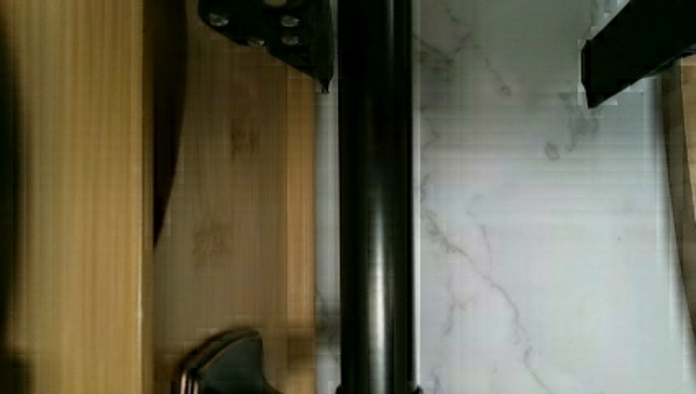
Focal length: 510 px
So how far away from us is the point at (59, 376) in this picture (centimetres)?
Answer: 11.1 centimetres
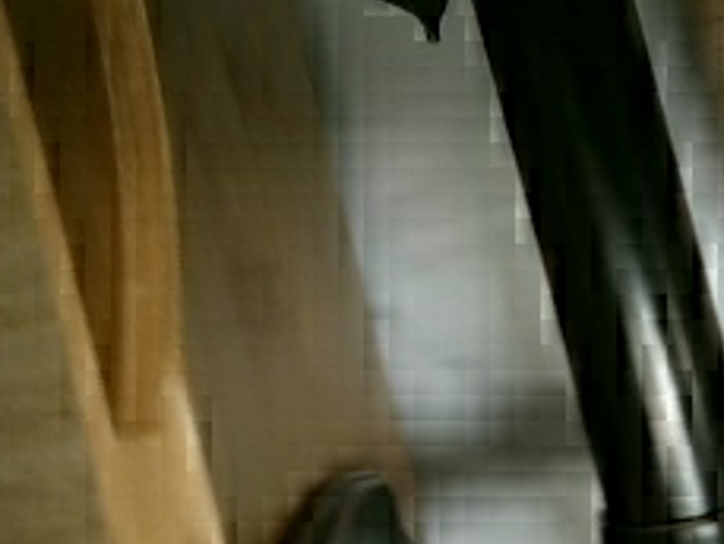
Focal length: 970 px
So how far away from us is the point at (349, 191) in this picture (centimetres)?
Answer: 22.7 centimetres
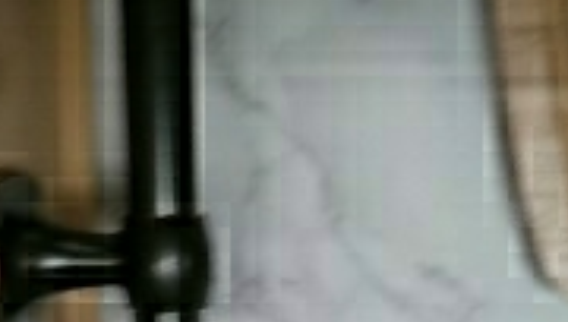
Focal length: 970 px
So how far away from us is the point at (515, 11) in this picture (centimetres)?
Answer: 33.8 centimetres
